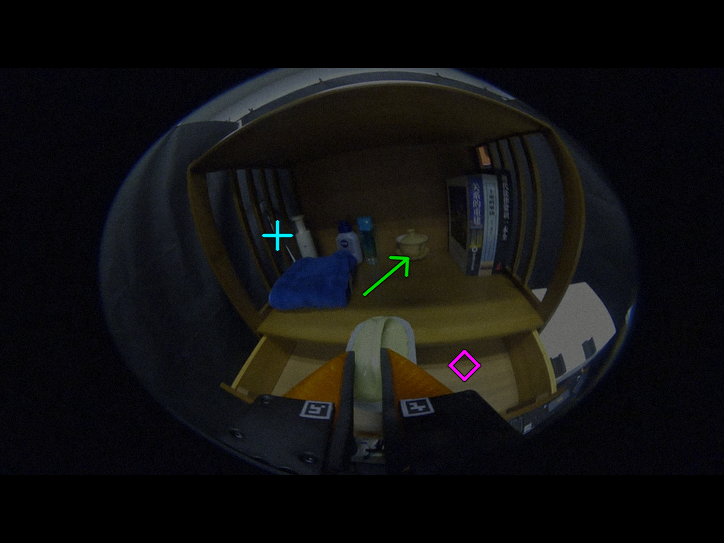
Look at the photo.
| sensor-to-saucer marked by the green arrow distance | 48.5 cm. |
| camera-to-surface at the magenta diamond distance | 26.8 cm. |
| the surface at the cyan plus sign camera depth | 41.7 cm. |
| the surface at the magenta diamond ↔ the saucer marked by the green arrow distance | 34.0 cm. |
